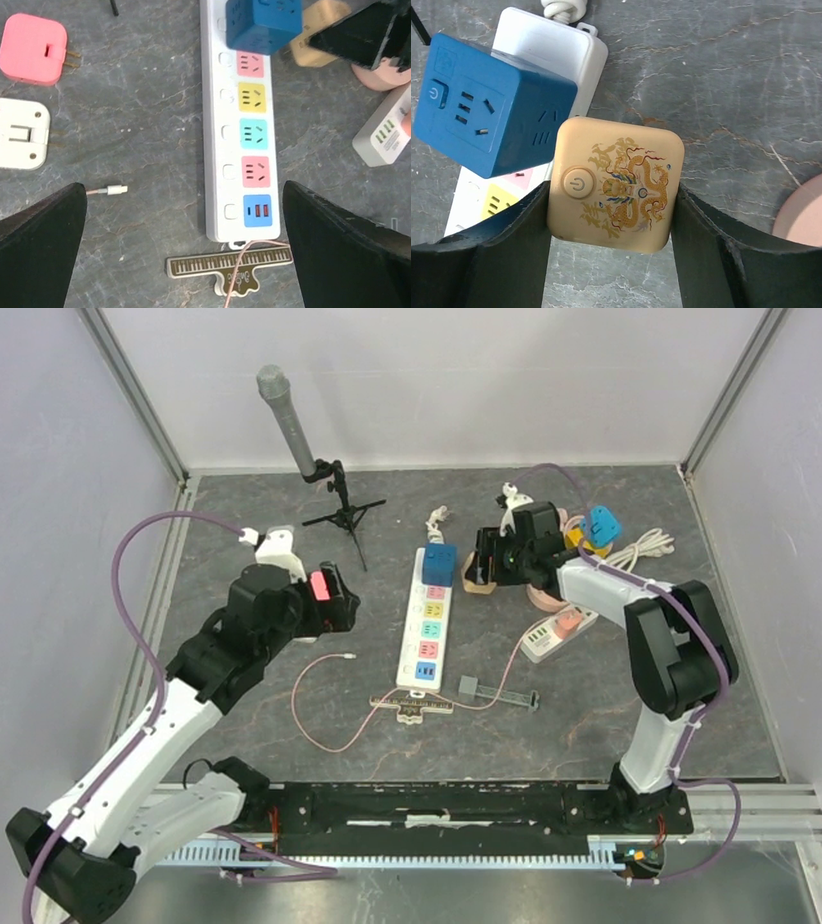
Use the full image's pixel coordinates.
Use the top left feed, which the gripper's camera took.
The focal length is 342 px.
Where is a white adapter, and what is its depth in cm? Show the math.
Position in the image: (13, 133)
Endpoints: (10, 168), (17, 99)
Size in pixels = √((17 - 10)² + (168 - 99)²) = 69 px
Physical size ≈ 6.5 cm
Depth = focal length × physical size / size in pixels = 342 × 6.5 / 69 = 32.2 cm
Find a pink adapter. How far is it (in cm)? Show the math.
Position in the image: (33, 49)
Endpoints: (33, 84), (47, 19)
Size in pixels = √((47 - 33)² + (84 - 19)²) = 66 px
Physical size ≈ 6.8 cm
Depth = focal length × physical size / size in pixels = 342 × 6.8 / 66 = 35.2 cm
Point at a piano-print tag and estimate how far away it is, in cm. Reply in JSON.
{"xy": [230, 263], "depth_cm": 36.8}
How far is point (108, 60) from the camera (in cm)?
37.0
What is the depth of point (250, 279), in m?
0.36
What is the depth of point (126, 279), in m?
0.34
